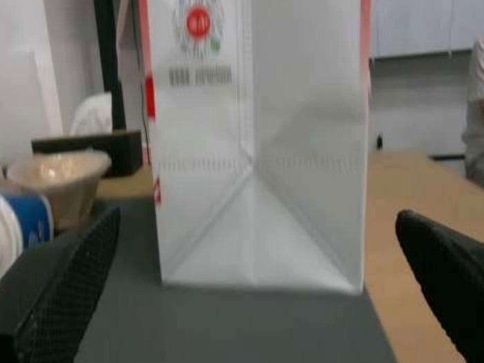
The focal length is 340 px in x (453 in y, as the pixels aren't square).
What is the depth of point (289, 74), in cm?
27.4
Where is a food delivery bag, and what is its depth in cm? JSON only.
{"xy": [254, 125], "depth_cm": 29.1}
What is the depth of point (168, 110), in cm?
30.0
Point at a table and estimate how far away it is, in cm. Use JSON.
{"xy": [456, 202], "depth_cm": 43.0}
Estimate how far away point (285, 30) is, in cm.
26.9
